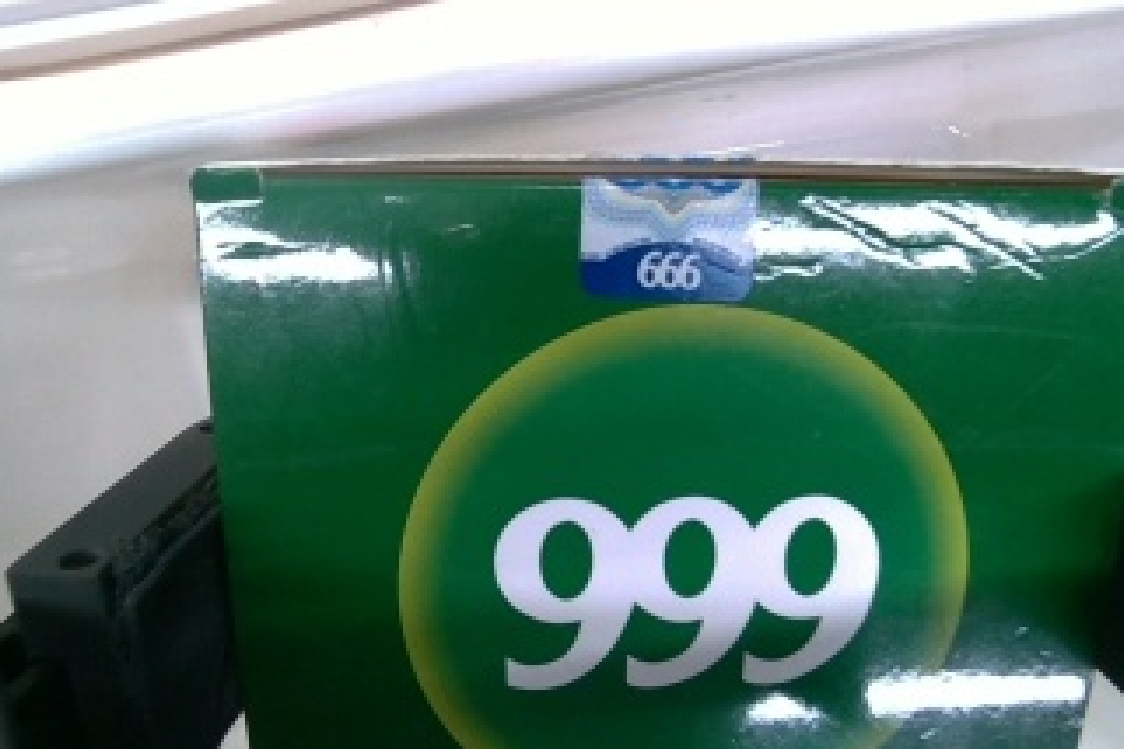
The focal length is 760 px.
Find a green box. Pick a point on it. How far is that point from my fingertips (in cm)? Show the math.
Where the fingertips would meet: pixel (642, 470), depth ≈ 11.4 cm
Green box: pixel (677, 425), depth ≈ 6.9 cm
Forward = object depth - fingertip depth = 6.9 - 11.4 = -4.5 cm
Right of the fingertips ≈ -0.1 cm
Down from the fingertips ≈ -0.7 cm
Distance = √(forward² + right² + down²) = √((-4.5)² + (-0.1)² + (-0.7)²) = 4.6 cm
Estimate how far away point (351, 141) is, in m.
0.19
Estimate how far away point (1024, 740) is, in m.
0.08
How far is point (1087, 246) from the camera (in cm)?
6.7
